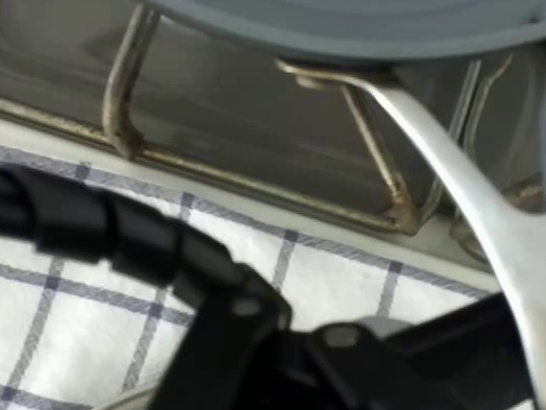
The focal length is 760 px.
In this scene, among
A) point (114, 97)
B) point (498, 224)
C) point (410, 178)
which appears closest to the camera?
point (498, 224)

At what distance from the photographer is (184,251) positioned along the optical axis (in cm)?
13.8

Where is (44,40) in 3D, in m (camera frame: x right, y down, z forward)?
(-0.084, -0.061, 0.307)

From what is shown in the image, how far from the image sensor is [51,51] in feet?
1.00

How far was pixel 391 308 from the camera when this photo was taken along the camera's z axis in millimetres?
260

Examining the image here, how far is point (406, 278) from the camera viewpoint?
259 mm

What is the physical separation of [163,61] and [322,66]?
156 mm

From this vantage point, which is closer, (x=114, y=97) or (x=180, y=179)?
(x=114, y=97)

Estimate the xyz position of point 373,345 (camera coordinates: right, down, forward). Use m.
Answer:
(0.015, 0.021, 0.110)

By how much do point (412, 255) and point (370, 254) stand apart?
0.053 feet

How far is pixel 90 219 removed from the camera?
13.1cm

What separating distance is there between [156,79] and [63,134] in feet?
0.13

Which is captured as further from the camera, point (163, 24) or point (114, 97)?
point (163, 24)

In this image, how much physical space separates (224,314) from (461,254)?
162mm

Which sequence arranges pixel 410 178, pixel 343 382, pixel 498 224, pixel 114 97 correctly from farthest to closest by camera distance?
pixel 410 178 > pixel 114 97 > pixel 498 224 > pixel 343 382

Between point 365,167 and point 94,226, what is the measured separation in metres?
0.17

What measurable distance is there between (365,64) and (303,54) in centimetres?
1.2

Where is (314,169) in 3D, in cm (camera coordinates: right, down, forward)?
(1.6, -1.3, 28.5)

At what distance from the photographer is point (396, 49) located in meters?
0.15

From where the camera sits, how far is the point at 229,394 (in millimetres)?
106

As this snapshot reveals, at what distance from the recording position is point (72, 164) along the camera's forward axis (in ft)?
0.92

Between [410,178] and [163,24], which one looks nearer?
[410,178]

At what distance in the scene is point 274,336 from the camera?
124 mm
